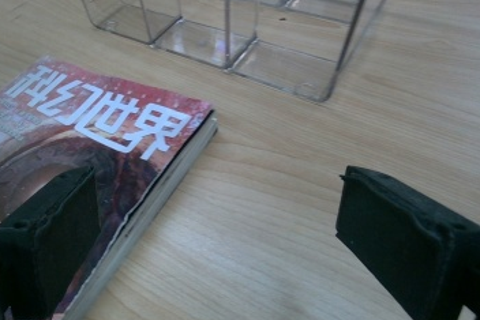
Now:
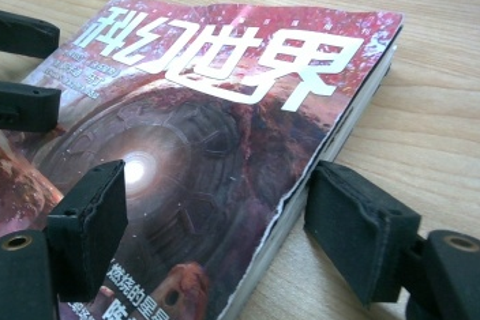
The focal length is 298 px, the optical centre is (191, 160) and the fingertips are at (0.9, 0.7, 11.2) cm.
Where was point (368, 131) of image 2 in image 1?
[198, 171]
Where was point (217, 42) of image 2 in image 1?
[112, 106]
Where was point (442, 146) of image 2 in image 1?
[233, 181]
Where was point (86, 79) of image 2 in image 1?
[14, 124]
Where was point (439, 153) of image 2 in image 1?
[231, 185]
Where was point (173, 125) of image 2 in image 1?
[76, 165]
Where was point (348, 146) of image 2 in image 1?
[185, 180]
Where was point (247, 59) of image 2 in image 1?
[129, 121]
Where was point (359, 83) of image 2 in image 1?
[180, 146]
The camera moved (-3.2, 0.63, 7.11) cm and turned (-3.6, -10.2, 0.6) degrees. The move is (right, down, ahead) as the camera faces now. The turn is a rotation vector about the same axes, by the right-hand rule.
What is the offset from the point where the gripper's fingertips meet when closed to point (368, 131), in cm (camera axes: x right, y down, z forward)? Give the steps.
Match in image 1: (198, 171)
Lens distortion: small
Corrected for the turn = (198, 171) rotated by (3.6, 10.2, -0.6) degrees = (252, 152)
Shift in x = 252 − 368 = -116 px
Pixels from centre = 252 − 191 = 61 px
Depth = (focal length × move right − pixels from centre × move ahead) ÷ shift = (298 × (-3.2) − 61 × 7.11) ÷ (-116) = (-953.6 − 433.71) ÷ (-116) = -1387.31 ÷ (-116) = 12.0 cm
Right of the camera = (x − centre x) × depth ÷ focal length = (368 − 191) × 12.0 ÷ 298 = 7.1 cm
Down from the camera = (y − centre y) × depth ÷ focal length = (131 − 160) × 12.0 ÷ 298 = -1.2 cm
From the fingertips = (right, down, depth) − fingertips = (7.1, -1.2, 12.0) − (0.9, 0.7, 11.2) = (6.2, -1.9, 0.8) cm
Between the fingers? no
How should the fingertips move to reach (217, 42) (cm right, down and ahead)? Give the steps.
Match in image 1: (112, 106)
Lens distortion: small
Corrected for the turn = (112, 106) rotated by (3.6, 10.2, -0.6) degrees = (165, 89)
Shift in x = 165 − 217 = -52 px
Pixels from centre = 165 − 191 = -26 px
Depth = (focal length × move right − pixels from centre × move ahead) ÷ shift = (298 × (-3.2) − (-26) × 7.11) ÷ (-52) = (-953.6 − (-184.86)) ÷ (-52) = -768.74 ÷ (-52) = 14.8 cm
Right of the camera = (x − centre x) × depth ÷ focal length = (217 − 191) × 14.8 ÷ 298 = 1.3 cm
Down from the camera = (y − centre y) × depth ÷ focal length = (42 − 160) × 14.8 ÷ 298 = -5.9 cm
From the fingertips = (right, down, depth) − fingertips = (1.3, -5.9, 14.8) − (0.9, 0.7, 11.2) = (0.4, -6.6, 3.6) cm
Between the fingers? no
